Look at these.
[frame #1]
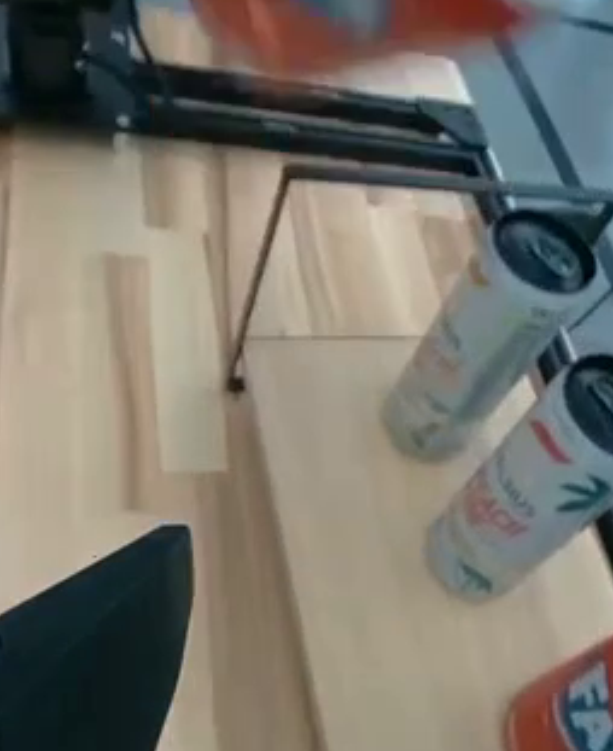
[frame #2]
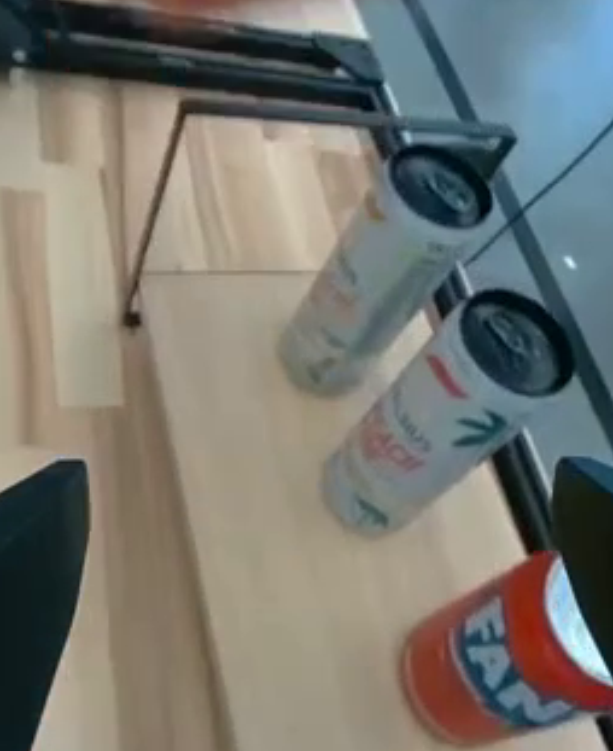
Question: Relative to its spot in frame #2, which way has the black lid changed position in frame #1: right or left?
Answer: Right

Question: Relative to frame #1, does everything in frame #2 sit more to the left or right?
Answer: Left

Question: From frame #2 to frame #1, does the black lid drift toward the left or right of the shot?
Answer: Right

